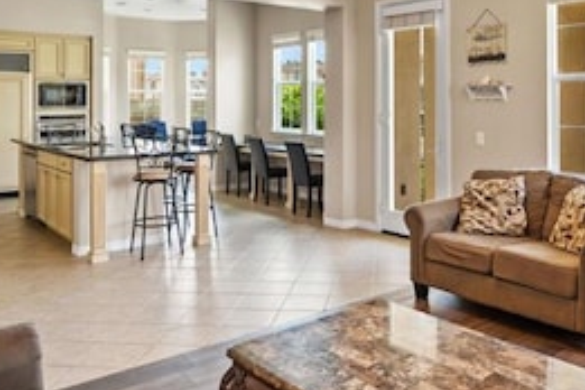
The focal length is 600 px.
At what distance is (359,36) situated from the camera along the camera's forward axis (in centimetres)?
632

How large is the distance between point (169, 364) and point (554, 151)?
328 centimetres

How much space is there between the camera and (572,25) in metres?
4.44

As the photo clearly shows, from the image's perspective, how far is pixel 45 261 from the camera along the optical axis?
5533mm

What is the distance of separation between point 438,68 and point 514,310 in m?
2.64

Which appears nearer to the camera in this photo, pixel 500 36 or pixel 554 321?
pixel 554 321

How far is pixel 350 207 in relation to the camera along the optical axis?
6.62 metres

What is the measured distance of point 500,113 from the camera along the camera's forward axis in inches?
197

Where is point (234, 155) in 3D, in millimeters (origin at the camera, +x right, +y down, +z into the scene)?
(-814, -644, 9014)

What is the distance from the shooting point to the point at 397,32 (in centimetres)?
594

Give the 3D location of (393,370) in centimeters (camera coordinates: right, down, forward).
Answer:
(36, 57, 212)

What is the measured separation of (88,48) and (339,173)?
4.90 m

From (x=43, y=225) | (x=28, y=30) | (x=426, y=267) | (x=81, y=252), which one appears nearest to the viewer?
(x=426, y=267)

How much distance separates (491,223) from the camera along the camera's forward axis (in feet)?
13.5

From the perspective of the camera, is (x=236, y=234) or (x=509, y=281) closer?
(x=509, y=281)

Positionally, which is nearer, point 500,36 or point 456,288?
point 456,288

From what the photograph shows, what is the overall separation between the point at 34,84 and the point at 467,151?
6.45 meters

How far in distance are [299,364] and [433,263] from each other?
7.14 feet

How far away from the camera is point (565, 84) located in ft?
14.9

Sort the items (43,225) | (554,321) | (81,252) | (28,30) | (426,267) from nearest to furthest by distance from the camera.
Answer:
(554,321) < (426,267) < (81,252) < (43,225) < (28,30)

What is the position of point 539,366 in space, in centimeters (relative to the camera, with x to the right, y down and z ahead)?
(86, 58, 211)

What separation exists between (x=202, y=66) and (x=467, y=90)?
6.76 metres

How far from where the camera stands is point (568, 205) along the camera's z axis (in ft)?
12.4
